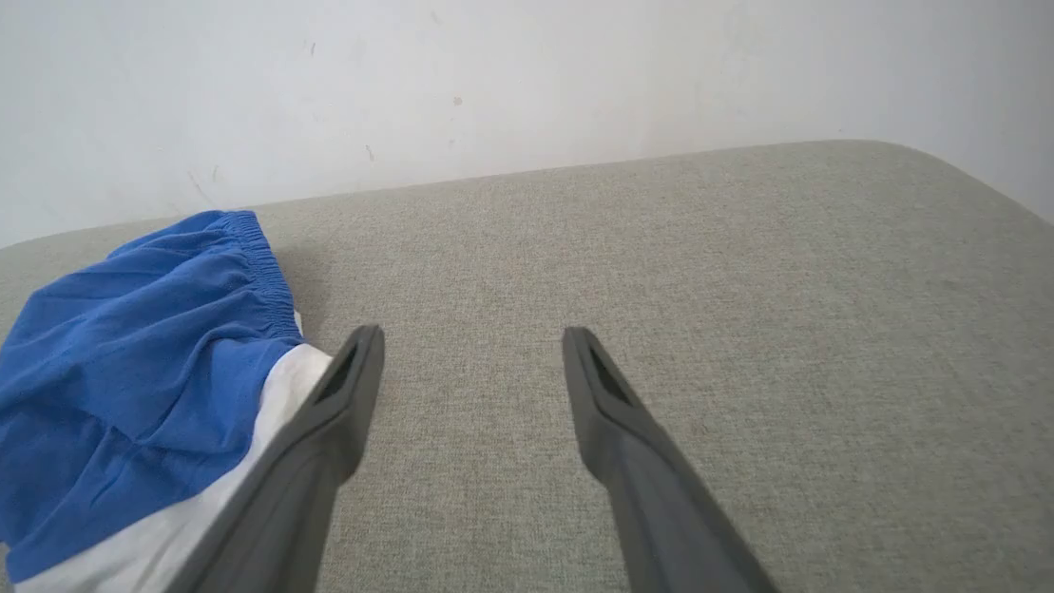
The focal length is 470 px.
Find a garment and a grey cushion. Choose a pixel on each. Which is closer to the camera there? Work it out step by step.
Garment: at (157, 373), depth ≈ 19.6 cm
Grey cushion: at (829, 298), depth ≈ 24.6 cm
Depths: 19.6 < 24.6
Answer: garment
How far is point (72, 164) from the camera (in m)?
0.659
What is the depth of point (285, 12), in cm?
50.7
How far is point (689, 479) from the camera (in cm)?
6.9
